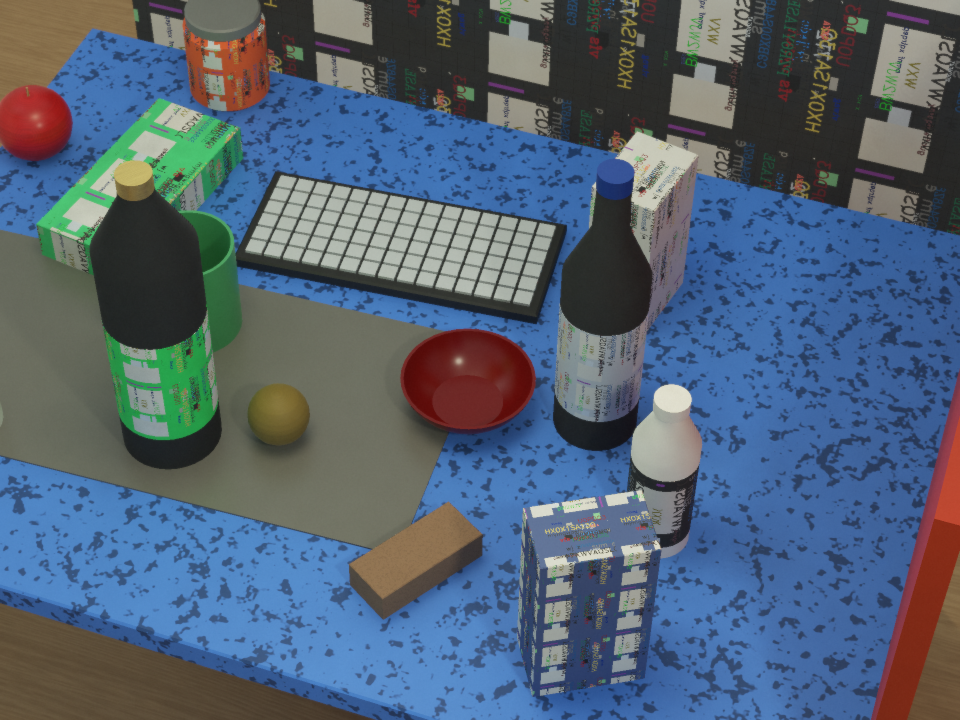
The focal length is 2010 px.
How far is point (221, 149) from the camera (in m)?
1.998
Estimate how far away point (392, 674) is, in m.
1.632
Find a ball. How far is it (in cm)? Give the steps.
Location: (278, 414)
Opposite edges: (247, 414), (309, 414)
Span in pixels = 309 − 247 = 62 px
Physical span ≈ 5.4 cm
Distance = focal length × physical span ÷ span in pixels = 2010 × 5.4 ÷ 62 = 175.1 cm
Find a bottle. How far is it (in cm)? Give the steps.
Location: (156, 324)
Opposite edges: (102, 321), (206, 307)
Span in pixels = √((206 − 102)² + (321 − 307)²) = 105 px
Physical span ≈ 8.6 cm
Distance = focal length × physical span ÷ span in pixels = 2010 × 8.6 ÷ 105 = 164.6 cm
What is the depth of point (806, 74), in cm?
205.3
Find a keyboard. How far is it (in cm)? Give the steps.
Location: (403, 247)
Opposite edges: (253, 217), (552, 274)
Span in pixels = √((552 − 253)² + (274 − 217)²) = 304 px
Physical span ≈ 30.2 cm
Distance = focal length × physical span ÷ span in pixels = 2010 × 30.2 ÷ 304 = 199.7 cm
